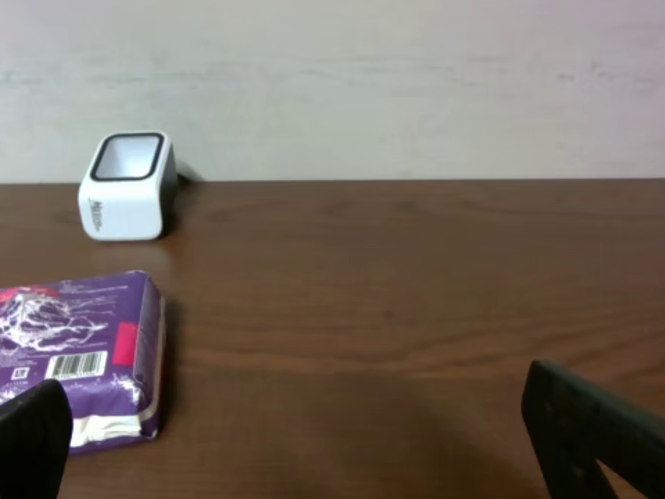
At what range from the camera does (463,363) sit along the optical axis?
33.6 centimetres

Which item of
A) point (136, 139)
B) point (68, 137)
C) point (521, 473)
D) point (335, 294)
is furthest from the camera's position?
point (68, 137)

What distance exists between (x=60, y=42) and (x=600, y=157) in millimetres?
699

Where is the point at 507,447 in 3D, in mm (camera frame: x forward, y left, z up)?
(279, -103, -118)

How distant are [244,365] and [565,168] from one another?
50.9 cm

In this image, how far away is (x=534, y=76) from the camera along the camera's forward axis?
556 millimetres

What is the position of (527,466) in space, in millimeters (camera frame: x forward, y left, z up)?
(269, -110, -124)

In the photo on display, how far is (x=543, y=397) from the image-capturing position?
0.306 ft

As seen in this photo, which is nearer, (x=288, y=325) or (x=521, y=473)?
(x=521, y=473)

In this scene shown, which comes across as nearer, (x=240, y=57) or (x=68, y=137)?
(x=240, y=57)

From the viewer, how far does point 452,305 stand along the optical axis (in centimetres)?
39.3

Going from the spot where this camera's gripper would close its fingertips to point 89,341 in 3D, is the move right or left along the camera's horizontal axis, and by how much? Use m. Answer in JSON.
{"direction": "left", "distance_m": 0.138}

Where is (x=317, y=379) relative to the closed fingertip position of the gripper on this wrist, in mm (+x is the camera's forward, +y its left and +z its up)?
(225, 1, -57)

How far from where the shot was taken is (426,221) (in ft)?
1.72

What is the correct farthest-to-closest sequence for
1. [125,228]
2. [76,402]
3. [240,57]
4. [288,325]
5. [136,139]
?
1. [240,57]
2. [136,139]
3. [125,228]
4. [288,325]
5. [76,402]

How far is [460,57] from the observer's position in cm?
54.3

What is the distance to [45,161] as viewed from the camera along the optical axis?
1.957 feet

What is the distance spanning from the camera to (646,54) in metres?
0.55

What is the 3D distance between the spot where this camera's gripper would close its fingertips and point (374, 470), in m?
0.19

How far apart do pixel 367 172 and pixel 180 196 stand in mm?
252

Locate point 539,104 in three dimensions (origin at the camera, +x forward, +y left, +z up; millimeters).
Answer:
(575, -251, 177)

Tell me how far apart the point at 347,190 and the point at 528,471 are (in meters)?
0.40

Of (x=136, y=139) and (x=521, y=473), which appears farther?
(x=136, y=139)

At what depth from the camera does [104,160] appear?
0.48 meters

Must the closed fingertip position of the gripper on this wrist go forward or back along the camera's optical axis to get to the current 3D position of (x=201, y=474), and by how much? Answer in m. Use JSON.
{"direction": "forward", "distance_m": 0.160}

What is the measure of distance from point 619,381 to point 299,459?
22.5 centimetres

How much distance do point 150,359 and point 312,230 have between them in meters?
0.26
